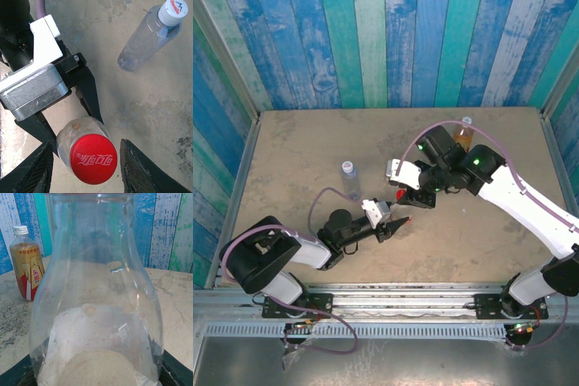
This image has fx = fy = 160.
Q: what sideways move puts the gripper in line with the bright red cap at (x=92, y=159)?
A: 0.4 cm to the right
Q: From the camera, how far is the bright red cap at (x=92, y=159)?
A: 9.8 cm
